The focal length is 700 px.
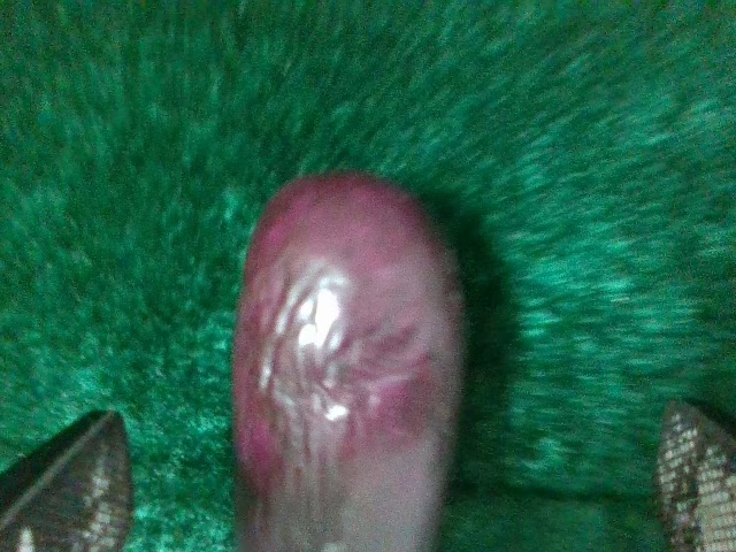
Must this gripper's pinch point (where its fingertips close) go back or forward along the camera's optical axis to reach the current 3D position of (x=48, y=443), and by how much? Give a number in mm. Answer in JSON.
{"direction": "back", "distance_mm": 20}

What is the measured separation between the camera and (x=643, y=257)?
0.160 metres

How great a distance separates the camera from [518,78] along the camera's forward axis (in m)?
0.149

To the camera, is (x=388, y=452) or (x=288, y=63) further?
(x=288, y=63)

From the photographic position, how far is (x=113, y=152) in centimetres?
14.3

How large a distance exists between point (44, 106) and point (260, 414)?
0.076m

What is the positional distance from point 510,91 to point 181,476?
0.112m

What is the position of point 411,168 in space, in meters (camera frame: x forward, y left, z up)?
(0.150, -0.009, 0.023)

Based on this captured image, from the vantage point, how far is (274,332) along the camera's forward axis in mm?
118

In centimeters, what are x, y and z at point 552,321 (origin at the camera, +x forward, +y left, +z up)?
(16.1, -4.2, -1.0)

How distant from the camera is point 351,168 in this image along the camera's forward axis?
0.149 meters

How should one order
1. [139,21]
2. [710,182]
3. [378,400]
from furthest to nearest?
[710,182] > [139,21] > [378,400]

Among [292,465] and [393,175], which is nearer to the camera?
[292,465]

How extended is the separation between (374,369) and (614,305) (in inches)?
2.88

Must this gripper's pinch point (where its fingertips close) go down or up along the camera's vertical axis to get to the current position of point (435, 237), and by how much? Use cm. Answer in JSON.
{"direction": "up", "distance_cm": 3.7}

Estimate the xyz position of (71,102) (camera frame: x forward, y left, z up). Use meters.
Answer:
(0.140, 0.059, 0.034)

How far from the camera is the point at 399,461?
120 millimetres

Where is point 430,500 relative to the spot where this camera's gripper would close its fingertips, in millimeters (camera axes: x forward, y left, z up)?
(6, -8, -10)

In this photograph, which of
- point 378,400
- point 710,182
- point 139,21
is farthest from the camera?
point 710,182

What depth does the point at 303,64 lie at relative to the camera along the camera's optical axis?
0.470ft

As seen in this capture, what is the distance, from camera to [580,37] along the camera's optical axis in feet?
0.485

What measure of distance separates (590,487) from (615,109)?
8.9 cm

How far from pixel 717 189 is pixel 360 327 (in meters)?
0.095

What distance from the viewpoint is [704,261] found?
162mm

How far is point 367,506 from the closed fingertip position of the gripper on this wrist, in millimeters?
10

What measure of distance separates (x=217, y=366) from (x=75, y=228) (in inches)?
1.63

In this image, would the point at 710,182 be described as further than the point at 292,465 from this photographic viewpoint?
Yes
